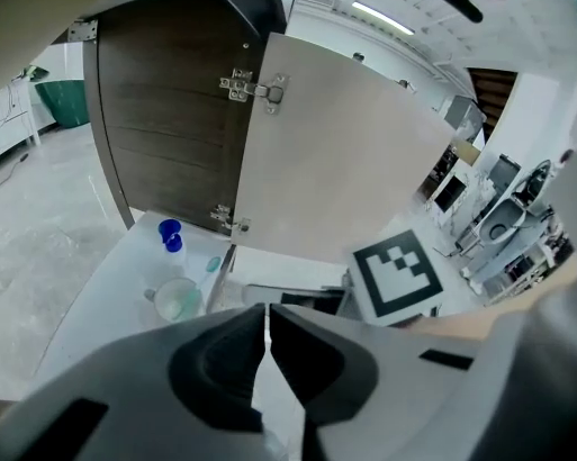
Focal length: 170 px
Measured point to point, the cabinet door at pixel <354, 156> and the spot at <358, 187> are 66 mm apart.
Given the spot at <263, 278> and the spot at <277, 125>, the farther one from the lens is the spot at <263, 278>.
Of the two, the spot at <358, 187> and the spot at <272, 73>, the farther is the spot at <358, 187>.
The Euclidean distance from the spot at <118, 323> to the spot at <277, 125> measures 485 mm.
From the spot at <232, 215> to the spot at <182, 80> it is 310 mm.
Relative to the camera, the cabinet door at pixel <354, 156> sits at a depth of 281 mm.
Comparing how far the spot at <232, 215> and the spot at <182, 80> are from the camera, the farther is the spot at <232, 215>.
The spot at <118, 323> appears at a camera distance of 217 mm.
